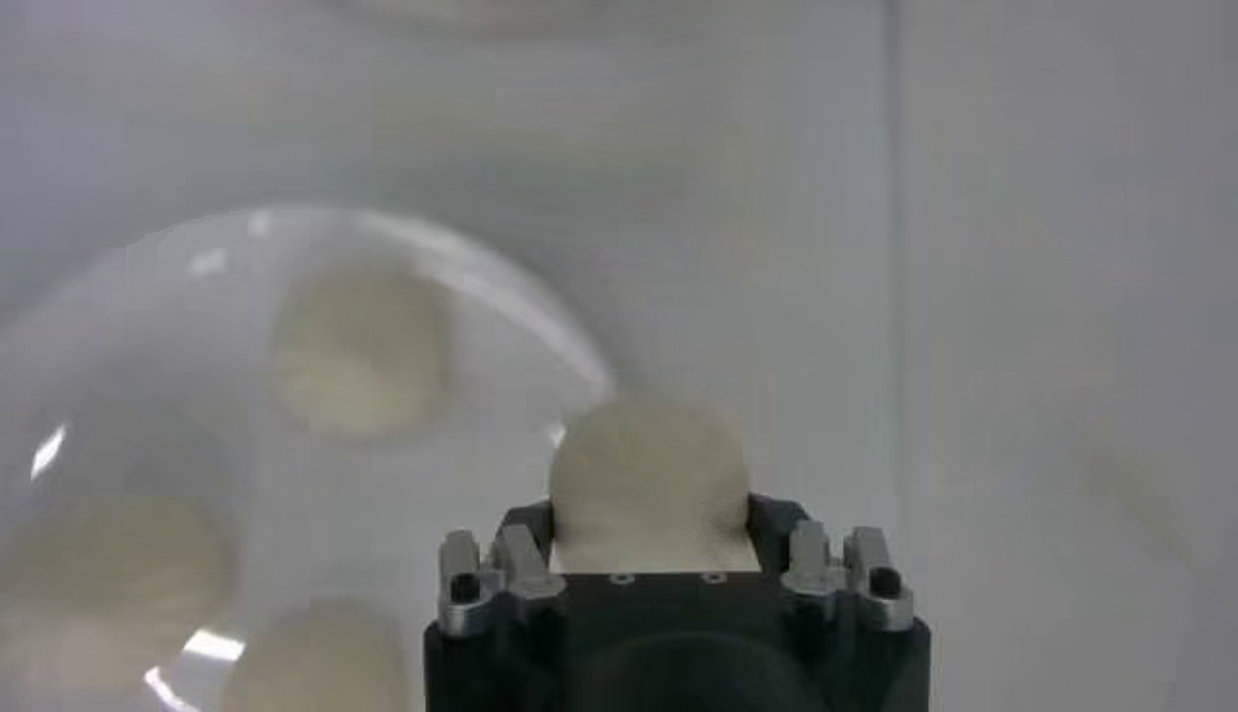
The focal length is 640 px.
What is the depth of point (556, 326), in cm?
33.8
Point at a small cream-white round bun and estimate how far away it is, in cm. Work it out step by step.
Location: (647, 471)
Opposite edges: (550, 486), (747, 482)
Size in pixels = √((747 − 550)² + (486 − 482)²) = 197 px
True size ≈ 7.0 cm
Depth = focal length × true size ÷ size in pixels = 640 × 7.0 ÷ 197 = 22.7 cm
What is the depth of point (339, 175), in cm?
32.1
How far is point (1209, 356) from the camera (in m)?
0.55
